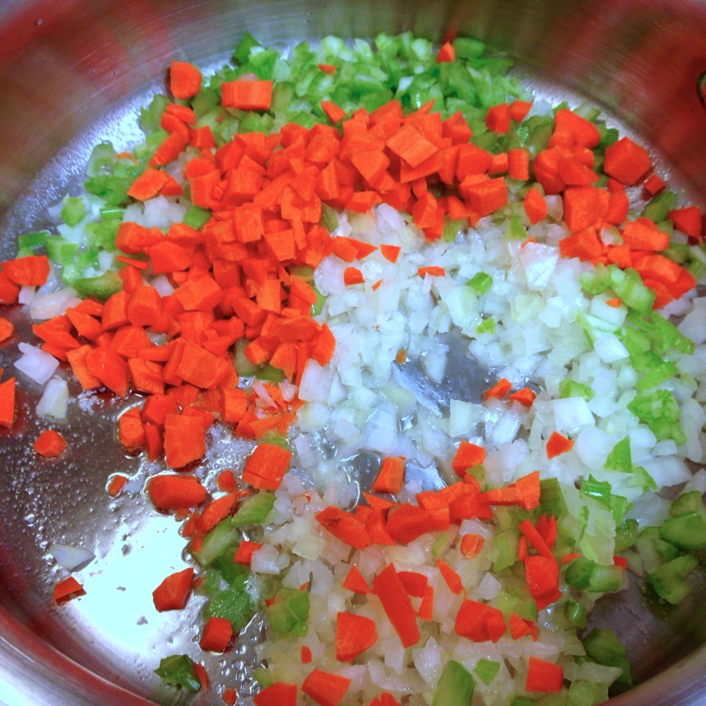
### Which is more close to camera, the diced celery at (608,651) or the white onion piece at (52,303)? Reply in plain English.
Between the diced celery at (608,651) and the white onion piece at (52,303), the lens is nearest to the diced celery.

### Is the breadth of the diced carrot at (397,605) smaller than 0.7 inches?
yes

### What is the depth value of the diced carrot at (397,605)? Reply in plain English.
The depth at the diced carrot at (397,605) is 9.0 inches.

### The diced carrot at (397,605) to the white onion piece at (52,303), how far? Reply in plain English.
The white onion piece at (52,303) lies at a distance from the diced carrot at (397,605) of about 6.0 inches.

